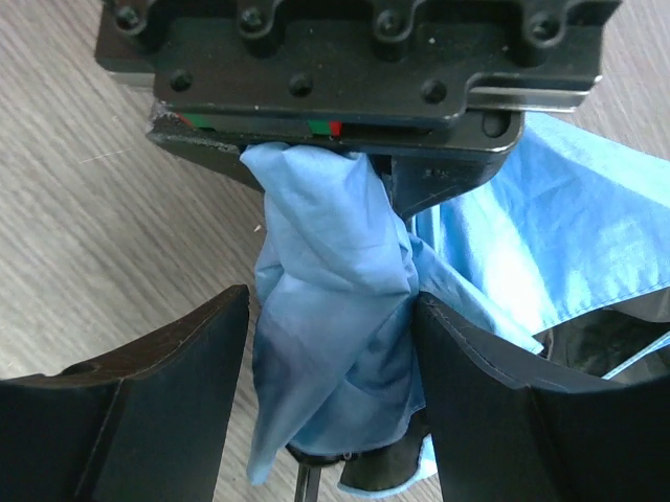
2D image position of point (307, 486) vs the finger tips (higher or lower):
lower
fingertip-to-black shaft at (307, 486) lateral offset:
left by 0.8cm
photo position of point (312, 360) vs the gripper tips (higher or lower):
lower
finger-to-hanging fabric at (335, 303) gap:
2.7cm
